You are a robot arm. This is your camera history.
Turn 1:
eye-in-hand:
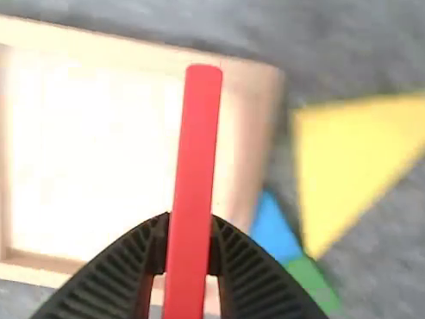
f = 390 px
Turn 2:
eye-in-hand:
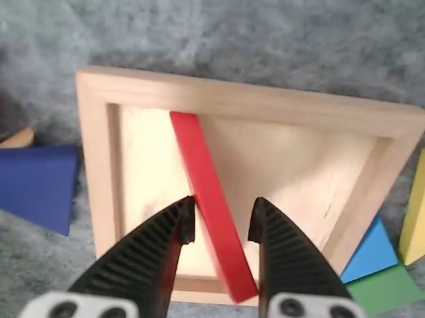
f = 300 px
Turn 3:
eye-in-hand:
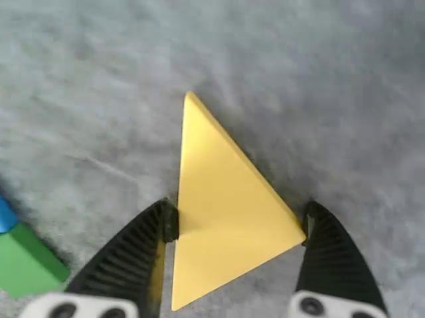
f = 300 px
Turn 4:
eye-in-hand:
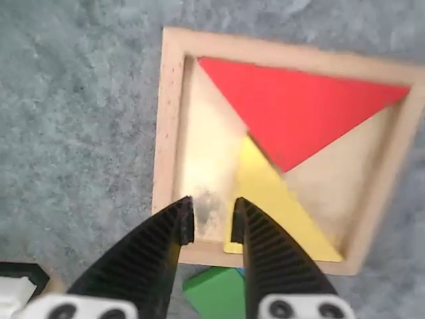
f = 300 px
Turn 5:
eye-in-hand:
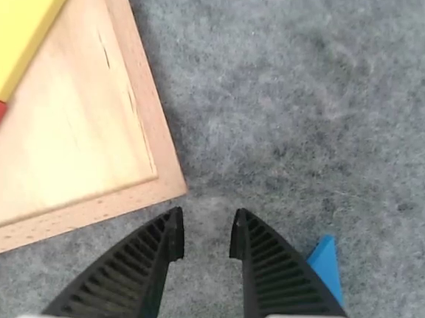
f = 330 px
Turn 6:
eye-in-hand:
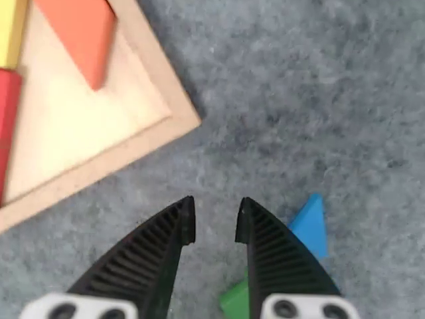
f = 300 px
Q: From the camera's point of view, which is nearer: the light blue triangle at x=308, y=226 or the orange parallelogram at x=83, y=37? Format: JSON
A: {"answer": "orange parallelogram"}
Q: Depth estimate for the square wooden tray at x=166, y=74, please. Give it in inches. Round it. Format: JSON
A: {"answer_in": 5}
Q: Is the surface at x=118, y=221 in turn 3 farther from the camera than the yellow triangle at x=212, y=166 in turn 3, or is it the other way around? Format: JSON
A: {"answer": "surface at x=118, y=221 in turn 3"}
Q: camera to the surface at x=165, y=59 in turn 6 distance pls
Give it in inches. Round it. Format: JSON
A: {"answer_in": 5}
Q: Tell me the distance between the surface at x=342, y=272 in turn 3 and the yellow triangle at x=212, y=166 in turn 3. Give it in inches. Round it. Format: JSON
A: {"answer_in": 2}
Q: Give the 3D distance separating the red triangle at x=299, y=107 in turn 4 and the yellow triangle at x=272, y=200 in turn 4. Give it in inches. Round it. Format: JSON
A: {"answer_in": 2}
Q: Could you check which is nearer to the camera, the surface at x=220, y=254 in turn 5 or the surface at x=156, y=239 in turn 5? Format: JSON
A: {"answer": "surface at x=156, y=239 in turn 5"}
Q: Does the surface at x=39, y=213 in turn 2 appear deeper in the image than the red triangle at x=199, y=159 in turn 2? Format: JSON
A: {"answer": true}
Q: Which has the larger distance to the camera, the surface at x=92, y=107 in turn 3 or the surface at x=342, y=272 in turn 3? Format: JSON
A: {"answer": "surface at x=92, y=107 in turn 3"}
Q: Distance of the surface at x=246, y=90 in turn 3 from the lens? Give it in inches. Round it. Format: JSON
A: {"answer_in": 4}
